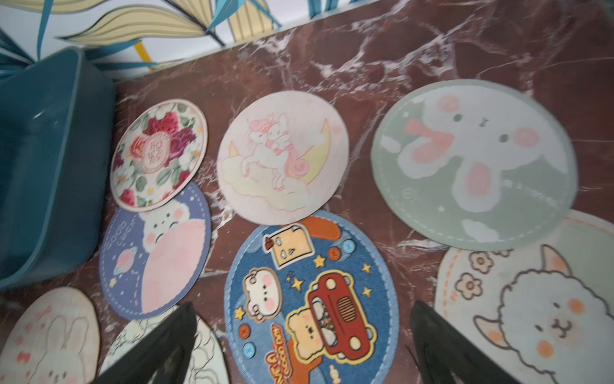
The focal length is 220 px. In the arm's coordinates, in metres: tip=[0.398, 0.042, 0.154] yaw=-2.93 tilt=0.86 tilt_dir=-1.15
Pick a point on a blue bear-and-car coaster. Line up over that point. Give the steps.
Blue bear-and-car coaster: pixel (312, 299)
Spot straight below the gripper: (334, 293)
Gap right in the image: about -0.024 m
Gap up in the image: about -0.005 m
Image right, in the arm's axes = (cos(yaw), sin(yaw)) = (cos(-2.93), sin(-2.93)) = (-0.978, -0.210)
Image up, in the arm's axes = (-sin(yaw), cos(yaw)) = (0.210, -0.978)
Move = gap right * image right + gap up * image up = -0.024 * (-0.978, -0.210) + (-0.005) * (0.210, -0.978) = (0.022, 0.010) m
Goal = tip + move = (0.398, 0.042) + (0.022, 0.010) = (0.420, 0.052) m
Length of the move = sqrt(0.022^2 + 0.010^2) = 0.024 m
Lined up before moving (within 0.02 m)? 0.024 >= 0.02, so no
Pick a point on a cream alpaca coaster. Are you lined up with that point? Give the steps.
Cream alpaca coaster: pixel (531, 299)
Spot straight below the gripper: (334, 293)
Gap right in the image: about 0.166 m
Gap up in the image: about -0.001 m
Image right, in the arm's axes = (cos(yaw), sin(yaw)) = (cos(-2.93), sin(-2.93)) = (-0.978, -0.210)
Image up, in the arm's axes = (-sin(yaw), cos(yaw)) = (0.210, -0.978)
Move = gap right * image right + gap up * image up = 0.166 * (-0.978, -0.210) + (-0.001) * (0.210, -0.978) = (-0.163, -0.034) m
Goal = tip + move = (0.398, 0.042) + (-0.163, -0.034) = (0.235, 0.008) m
Length of the move = sqrt((-0.163)^2 + (-0.034)^2) = 0.167 m
Lined up (within 0.02 m)? 0.167 >= 0.02, so no
